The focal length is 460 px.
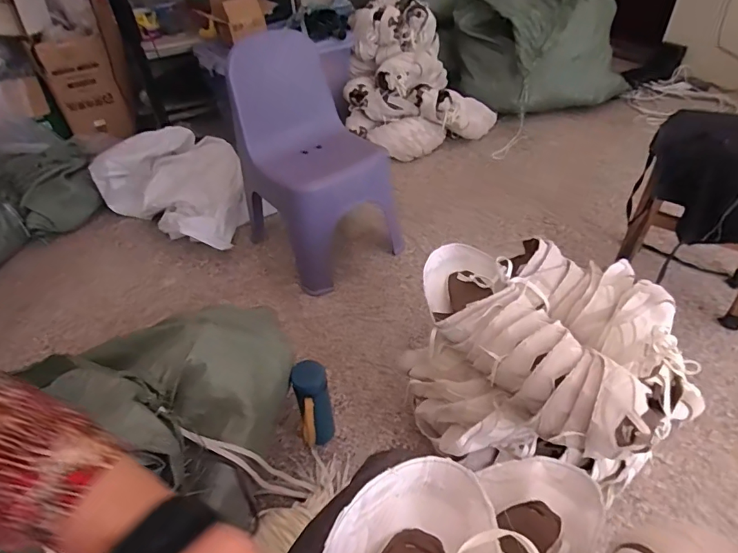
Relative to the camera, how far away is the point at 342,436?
3.117 ft

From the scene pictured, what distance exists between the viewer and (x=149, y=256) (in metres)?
1.290

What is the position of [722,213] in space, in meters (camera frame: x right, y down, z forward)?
(0.745, -0.134, 0.962)

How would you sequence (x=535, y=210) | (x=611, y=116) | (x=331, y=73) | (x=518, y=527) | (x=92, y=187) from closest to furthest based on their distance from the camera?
(x=518, y=527), (x=92, y=187), (x=535, y=210), (x=331, y=73), (x=611, y=116)

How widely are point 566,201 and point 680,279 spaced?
42.5 centimetres

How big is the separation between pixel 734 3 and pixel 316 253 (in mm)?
2154

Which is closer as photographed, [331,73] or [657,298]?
[657,298]

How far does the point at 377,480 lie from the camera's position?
0.418m

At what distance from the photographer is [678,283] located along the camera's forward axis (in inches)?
48.57

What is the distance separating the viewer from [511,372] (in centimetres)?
68.1

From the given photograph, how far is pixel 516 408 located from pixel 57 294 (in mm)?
1188

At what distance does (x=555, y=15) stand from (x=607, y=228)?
34.28 inches

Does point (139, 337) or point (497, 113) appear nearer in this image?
point (139, 337)

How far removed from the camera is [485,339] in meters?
0.721

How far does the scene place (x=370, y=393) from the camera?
1.024 metres

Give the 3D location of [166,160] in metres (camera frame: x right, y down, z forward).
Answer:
(-0.614, -0.350, 1.380)

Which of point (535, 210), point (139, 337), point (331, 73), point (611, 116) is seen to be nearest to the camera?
point (139, 337)

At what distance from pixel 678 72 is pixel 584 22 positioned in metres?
0.743

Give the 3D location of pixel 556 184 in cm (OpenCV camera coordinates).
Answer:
(65.3, -32.0, 158.9)

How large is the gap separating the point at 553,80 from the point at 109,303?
1.747 metres

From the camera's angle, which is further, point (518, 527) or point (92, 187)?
point (92, 187)

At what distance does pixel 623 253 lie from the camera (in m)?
1.127

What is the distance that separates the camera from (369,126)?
5.559 ft
